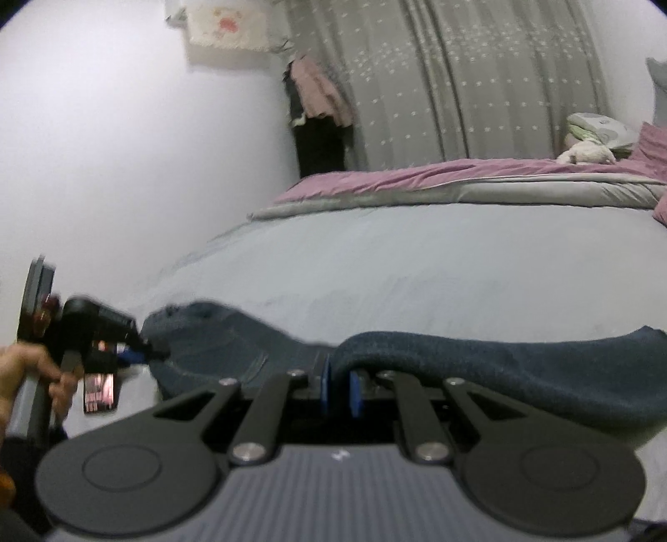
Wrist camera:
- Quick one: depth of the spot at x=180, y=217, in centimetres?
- Approximately 169.9 centimetres.
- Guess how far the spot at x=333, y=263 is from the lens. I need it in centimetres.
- It's 68.7 centimetres away.
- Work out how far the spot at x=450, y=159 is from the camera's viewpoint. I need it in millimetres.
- That's 2133 millimetres.
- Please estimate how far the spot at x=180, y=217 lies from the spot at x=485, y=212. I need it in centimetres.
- That's roughly 167.4 centimetres.
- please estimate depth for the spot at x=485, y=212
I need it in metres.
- Looks like 0.819 metres.
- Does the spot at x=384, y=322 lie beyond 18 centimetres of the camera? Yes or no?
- Yes.
